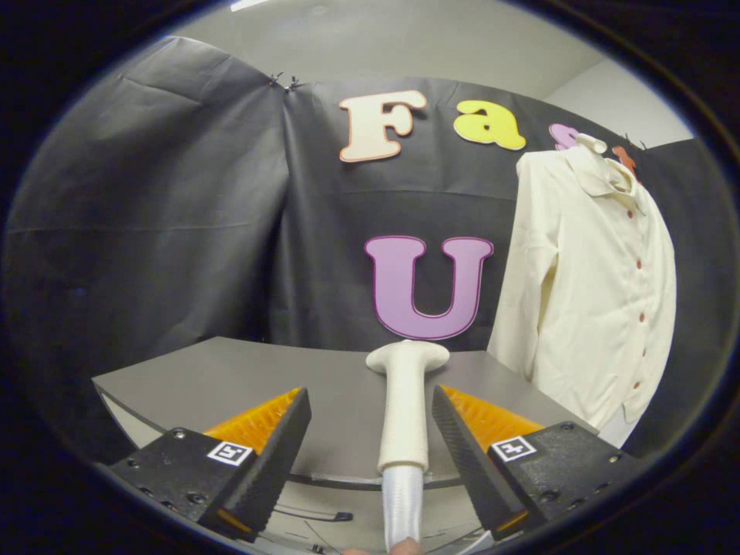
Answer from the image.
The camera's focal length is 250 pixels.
the surface at [561, 240] camera distance	25 centimeters
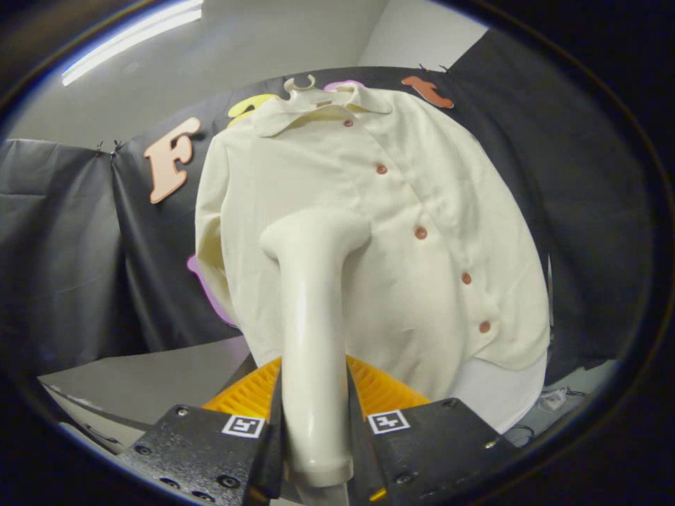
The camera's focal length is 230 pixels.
the surface at [415, 351] camera distance	22 centimeters
